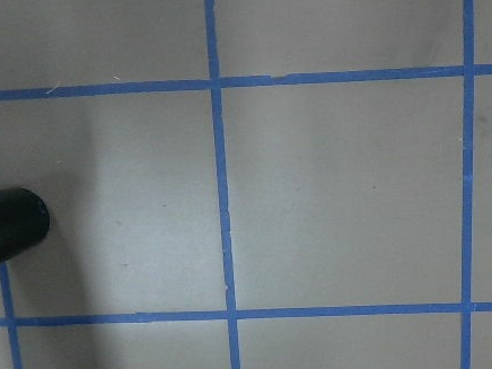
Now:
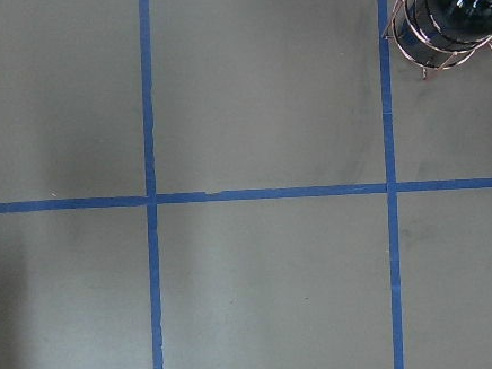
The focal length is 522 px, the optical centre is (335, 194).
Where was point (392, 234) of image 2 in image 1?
[466, 121]
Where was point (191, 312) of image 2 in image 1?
[258, 198]
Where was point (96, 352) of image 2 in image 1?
[167, 235]
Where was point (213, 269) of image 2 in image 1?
[279, 155]
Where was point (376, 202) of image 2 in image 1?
[451, 86]
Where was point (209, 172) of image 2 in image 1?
[273, 53]
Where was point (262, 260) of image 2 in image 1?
[329, 147]
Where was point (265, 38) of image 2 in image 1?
out of view
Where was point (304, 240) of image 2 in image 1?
[372, 127]
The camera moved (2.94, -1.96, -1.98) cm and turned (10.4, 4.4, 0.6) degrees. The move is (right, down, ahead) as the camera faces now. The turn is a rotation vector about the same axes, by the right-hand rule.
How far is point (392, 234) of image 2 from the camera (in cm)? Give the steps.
Same point in image 1: (466, 121)
Lens distortion: small
Without the rotation = (466, 121) rotated by (-10.4, -4.4, -0.6) degrees = (423, 216)
Disparity in x = 423 - 392 = 31 px
Pixels from centre = 423 - 335 = 88 px
Depth = (focal length × move right - pixels from centre × move ahead) / disparity = (522 × 2.94 - 88 × (-1.98)) / 31 = (1534.68 - (-174.24)) / 31 = 1708.92 / 31 = 55.1 cm
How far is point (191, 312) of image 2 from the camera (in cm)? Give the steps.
Same point in image 1: (258, 198)
Lens distortion: small
Without the rotation = (258, 198) rotated by (-10.4, -4.4, -0.6) degrees = (215, 296)
Disparity in x = 215 - 191 = 24 px
Pixels from centre = 215 - 335 = -120 px
Depth = (focal length × move right - pixels from centre × move ahead) / disparity = (522 × 2.94 - (-120) × (-1.98)) / 24 = (1534.68 - 237.6) / 24 = 1297.08 / 24 = 54.0 cm
